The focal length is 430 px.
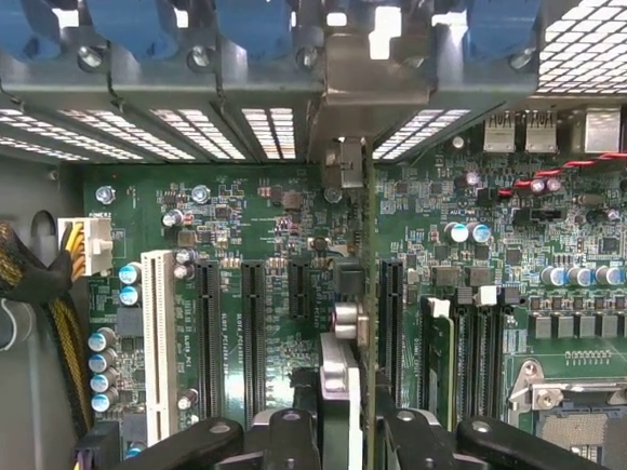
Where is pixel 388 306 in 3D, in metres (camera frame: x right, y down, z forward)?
(0.033, 0.031, 0.185)

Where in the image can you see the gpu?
(346, 305)

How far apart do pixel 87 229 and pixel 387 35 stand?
0.137m

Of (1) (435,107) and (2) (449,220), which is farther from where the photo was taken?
(2) (449,220)

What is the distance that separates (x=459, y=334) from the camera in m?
0.190

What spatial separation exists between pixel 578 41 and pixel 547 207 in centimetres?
9.8

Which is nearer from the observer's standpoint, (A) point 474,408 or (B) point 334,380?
(B) point 334,380

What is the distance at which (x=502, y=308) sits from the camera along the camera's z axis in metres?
0.184

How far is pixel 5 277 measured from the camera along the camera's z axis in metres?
0.121

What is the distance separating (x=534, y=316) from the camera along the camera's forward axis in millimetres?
191

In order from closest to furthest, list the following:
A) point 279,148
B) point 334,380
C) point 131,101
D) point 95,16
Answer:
point 95,16
point 131,101
point 334,380
point 279,148

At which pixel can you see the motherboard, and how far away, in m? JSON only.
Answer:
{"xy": [254, 231], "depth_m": 0.188}

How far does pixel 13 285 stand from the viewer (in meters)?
0.123

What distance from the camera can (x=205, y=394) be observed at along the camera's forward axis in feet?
0.618

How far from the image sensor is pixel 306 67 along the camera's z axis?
8.1 centimetres

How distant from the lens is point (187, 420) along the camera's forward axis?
0.618 ft

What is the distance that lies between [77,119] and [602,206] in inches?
8.22

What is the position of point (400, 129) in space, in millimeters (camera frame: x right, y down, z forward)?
(24, -29, 117)

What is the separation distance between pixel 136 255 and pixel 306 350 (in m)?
0.086
